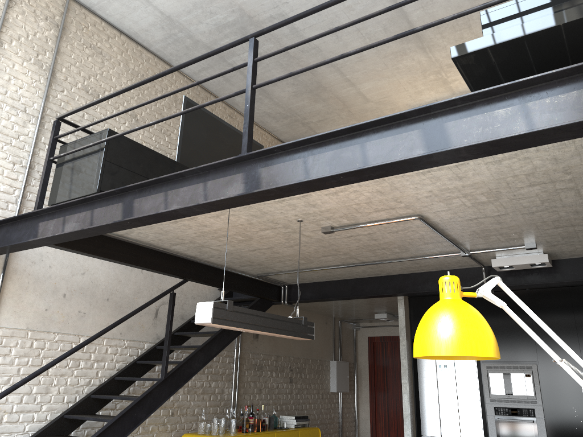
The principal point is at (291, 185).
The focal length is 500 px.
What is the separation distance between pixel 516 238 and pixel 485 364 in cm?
239

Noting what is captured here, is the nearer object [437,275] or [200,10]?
[437,275]

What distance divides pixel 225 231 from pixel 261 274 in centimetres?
166

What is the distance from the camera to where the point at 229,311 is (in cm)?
285

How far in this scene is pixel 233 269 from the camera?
553 cm

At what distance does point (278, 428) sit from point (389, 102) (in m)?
4.81

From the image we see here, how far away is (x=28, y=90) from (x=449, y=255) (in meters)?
4.36

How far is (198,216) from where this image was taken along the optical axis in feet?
12.3

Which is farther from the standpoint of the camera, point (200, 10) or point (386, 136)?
point (200, 10)

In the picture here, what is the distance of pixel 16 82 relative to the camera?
492 cm

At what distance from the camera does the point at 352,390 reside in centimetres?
937

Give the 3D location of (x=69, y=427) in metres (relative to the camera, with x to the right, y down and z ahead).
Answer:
(-1.99, 2.17, 4.51)

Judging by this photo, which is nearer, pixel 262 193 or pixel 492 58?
pixel 492 58

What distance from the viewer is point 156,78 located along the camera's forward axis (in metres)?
3.53

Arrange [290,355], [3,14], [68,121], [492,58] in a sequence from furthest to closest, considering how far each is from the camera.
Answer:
1. [290,355]
2. [3,14]
3. [68,121]
4. [492,58]

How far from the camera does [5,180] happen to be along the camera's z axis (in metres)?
4.66

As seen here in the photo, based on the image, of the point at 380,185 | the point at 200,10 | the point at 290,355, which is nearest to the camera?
the point at 380,185

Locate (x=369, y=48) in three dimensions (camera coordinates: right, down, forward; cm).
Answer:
(39, -70, 255)

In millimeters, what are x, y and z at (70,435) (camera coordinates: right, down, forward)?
(-2080, 2345, 4737)

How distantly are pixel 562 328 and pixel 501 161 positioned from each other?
3.72 m

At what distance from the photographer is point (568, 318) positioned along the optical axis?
18.0 feet

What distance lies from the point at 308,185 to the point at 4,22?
4.09 meters

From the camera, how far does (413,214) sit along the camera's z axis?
3.58 metres
